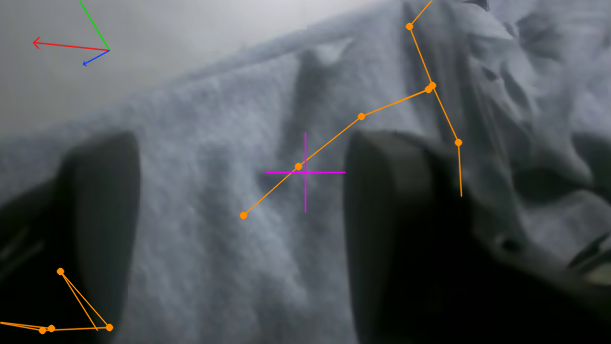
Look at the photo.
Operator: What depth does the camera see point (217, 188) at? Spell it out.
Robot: Sixteen centimetres.
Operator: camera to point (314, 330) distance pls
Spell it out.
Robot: Seventeen centimetres.
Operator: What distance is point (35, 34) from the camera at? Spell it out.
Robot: Seventeen centimetres.
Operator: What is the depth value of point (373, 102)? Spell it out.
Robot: Twenty centimetres.
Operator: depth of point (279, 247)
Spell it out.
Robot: Seventeen centimetres.
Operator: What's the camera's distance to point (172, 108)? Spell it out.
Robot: Sixteen centimetres.
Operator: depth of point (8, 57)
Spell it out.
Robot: Seventeen centimetres.
